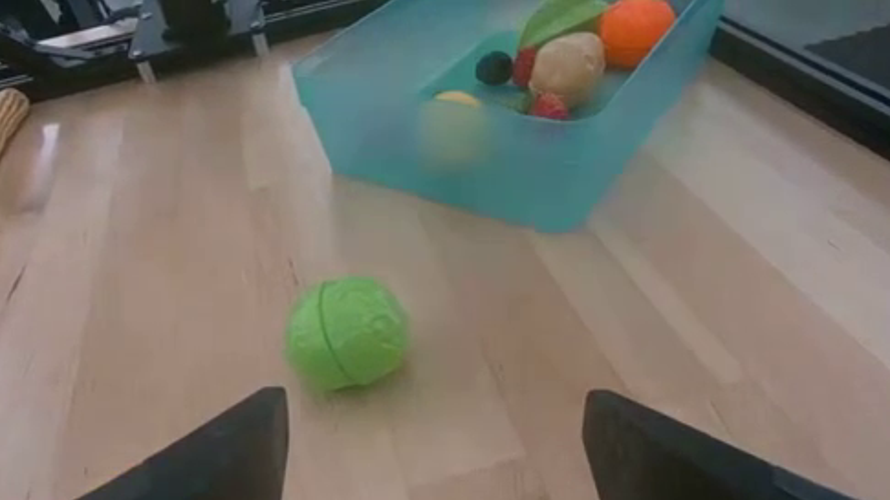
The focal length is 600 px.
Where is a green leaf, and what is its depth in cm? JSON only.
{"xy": [548, 24], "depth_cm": 41.7}
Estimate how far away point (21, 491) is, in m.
0.249
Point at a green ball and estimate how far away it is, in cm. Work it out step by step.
Pixel: (348, 321)
Endpoints: (286, 333), (407, 333)
Size in pixels = 407 − 286 = 121 px
Real size ≈ 5.0 cm
Depth = focal length × real size ÷ size in pixels = 600 × 5.0 ÷ 121 = 24.8 cm
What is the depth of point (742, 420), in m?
0.224
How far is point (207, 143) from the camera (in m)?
0.441
